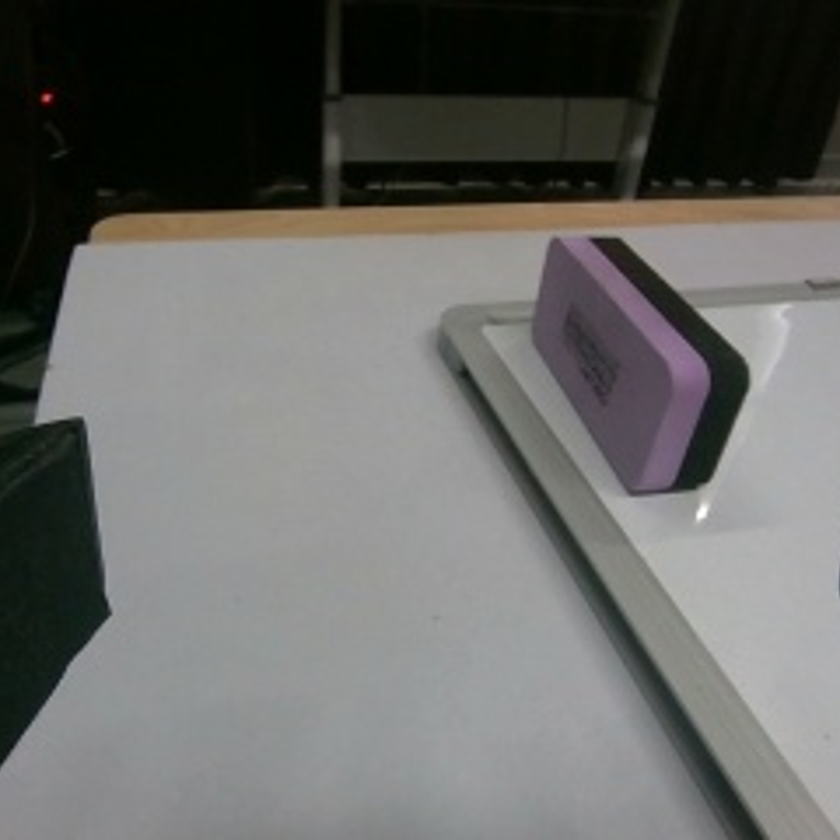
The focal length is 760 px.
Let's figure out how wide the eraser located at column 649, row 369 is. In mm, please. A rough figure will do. 55
